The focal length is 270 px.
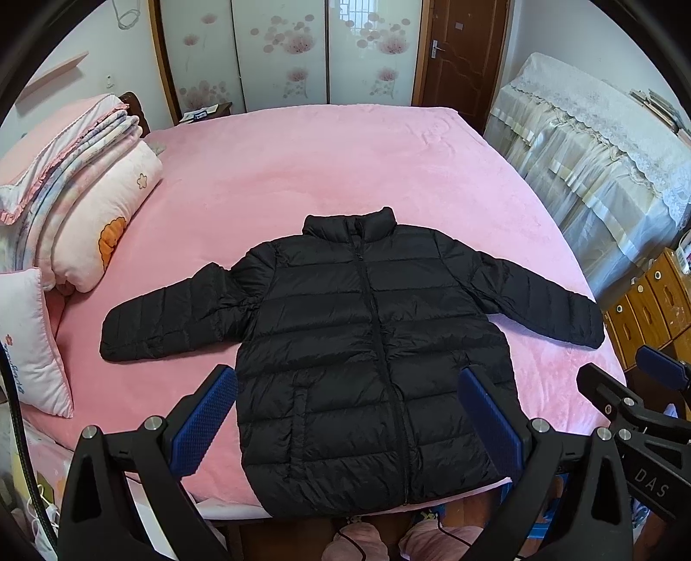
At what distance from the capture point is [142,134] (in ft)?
3.649

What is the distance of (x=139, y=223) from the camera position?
673 millimetres

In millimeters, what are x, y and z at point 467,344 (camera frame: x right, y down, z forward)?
(213, 91, 422)

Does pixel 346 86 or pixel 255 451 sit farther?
pixel 346 86

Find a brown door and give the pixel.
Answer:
(458, 56)

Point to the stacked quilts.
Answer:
(73, 181)

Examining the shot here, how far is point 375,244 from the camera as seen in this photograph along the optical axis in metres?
0.571

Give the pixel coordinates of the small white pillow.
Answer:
(26, 341)

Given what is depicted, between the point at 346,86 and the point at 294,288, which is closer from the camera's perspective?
the point at 294,288

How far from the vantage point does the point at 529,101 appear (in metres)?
1.035

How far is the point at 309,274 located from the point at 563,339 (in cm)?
58.4

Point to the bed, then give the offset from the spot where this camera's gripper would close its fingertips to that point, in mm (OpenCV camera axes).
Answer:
(328,172), offset (-49, -411, 652)

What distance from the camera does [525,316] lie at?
0.464 m

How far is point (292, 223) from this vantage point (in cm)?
64.5

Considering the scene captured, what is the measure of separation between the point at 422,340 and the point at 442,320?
0.060 metres

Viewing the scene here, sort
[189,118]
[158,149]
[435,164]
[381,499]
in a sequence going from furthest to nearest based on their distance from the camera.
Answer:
[189,118]
[158,149]
[435,164]
[381,499]

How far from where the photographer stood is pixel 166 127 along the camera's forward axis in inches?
58.93

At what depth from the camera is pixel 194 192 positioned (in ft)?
2.478

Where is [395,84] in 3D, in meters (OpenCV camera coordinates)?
(0.401, -1.621, 1.592)

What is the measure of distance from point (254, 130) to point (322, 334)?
3.574ft

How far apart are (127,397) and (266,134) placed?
1110mm

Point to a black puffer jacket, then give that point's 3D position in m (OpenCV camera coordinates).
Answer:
[371, 354], at (0.045, 0.100, 0.424)
